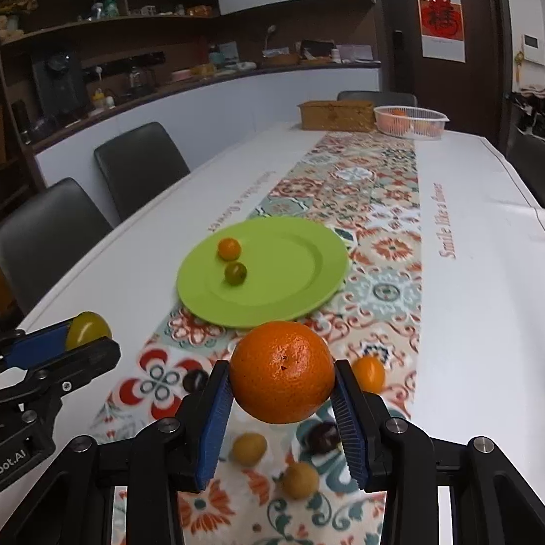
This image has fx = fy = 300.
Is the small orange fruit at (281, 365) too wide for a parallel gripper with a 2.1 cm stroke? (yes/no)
yes
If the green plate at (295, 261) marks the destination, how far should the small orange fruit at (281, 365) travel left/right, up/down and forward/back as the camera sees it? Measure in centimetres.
1.8 cm right; 6.0 cm up; 29.5 cm forward
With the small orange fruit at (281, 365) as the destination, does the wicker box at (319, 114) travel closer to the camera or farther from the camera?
closer
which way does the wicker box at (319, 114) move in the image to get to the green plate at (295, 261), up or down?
down
